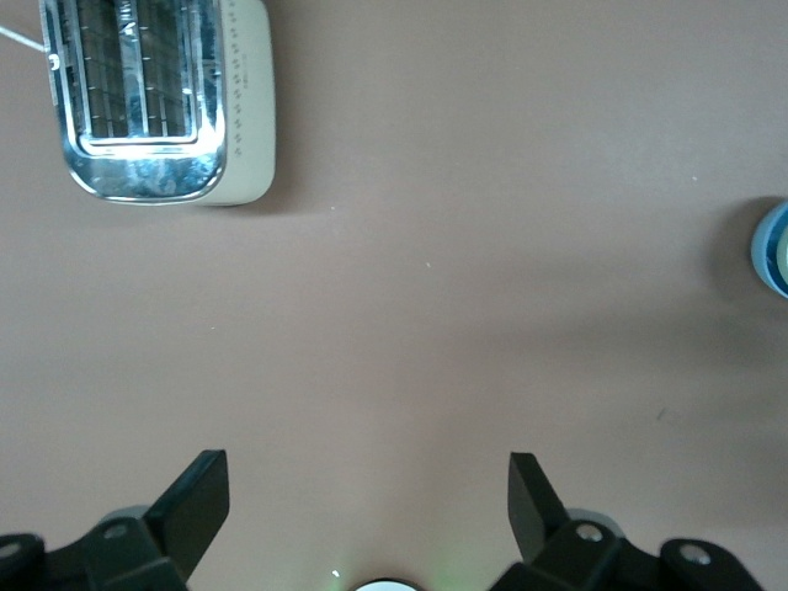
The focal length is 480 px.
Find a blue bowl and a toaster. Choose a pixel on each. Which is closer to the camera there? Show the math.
Blue bowl: at (766, 246), depth ≈ 53.3 cm
Toaster: at (158, 99), depth ≈ 43.8 cm
Compare the depths: 43.8 < 53.3
Answer: toaster
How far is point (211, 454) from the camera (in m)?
0.144
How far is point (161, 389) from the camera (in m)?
0.650
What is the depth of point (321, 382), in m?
0.640
